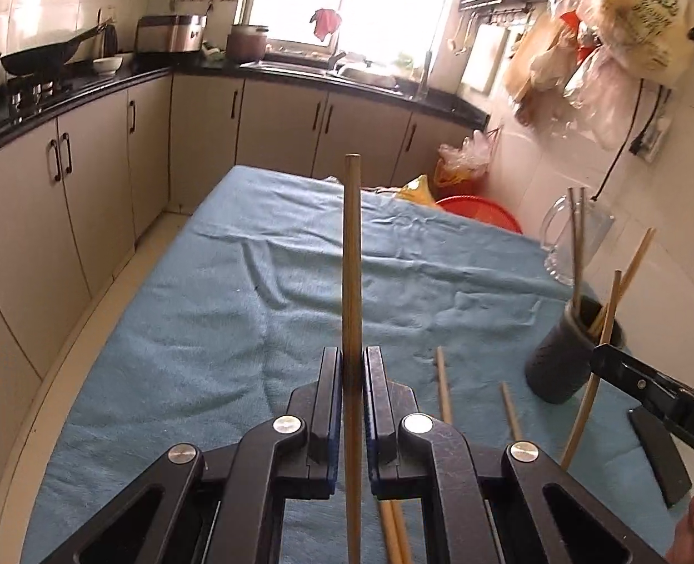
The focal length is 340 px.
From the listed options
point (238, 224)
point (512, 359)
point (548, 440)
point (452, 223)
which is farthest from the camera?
point (452, 223)

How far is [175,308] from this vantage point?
298 mm

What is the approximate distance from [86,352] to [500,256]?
1245 mm

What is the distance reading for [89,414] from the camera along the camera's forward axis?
7.54 inches

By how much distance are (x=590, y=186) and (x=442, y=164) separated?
0.687 m

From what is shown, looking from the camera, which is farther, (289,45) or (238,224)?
(289,45)

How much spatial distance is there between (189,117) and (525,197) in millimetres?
1433

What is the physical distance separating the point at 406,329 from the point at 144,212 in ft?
4.670

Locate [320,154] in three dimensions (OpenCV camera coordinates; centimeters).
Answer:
(-12.1, -56.9, 144.8)

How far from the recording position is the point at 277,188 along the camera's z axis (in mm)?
532

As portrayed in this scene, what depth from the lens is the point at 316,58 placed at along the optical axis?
160.0cm

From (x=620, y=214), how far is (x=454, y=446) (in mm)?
814

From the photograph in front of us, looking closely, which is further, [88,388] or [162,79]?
[162,79]

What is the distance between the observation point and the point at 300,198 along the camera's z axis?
523 mm

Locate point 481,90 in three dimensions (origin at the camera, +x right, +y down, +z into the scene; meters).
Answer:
(0.633, -0.895, 1.336)

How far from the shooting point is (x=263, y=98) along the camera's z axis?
1.277 meters

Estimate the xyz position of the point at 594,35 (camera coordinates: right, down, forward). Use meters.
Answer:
(0.590, -0.580, 0.487)

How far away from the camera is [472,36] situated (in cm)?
136.7

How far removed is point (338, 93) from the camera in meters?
1.276

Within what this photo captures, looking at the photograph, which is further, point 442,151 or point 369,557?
point 442,151

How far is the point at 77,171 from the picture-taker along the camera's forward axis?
771 mm

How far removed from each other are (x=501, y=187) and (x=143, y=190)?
4.866 ft

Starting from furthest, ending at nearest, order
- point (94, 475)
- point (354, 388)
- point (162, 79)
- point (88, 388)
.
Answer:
point (162, 79)
point (88, 388)
point (94, 475)
point (354, 388)
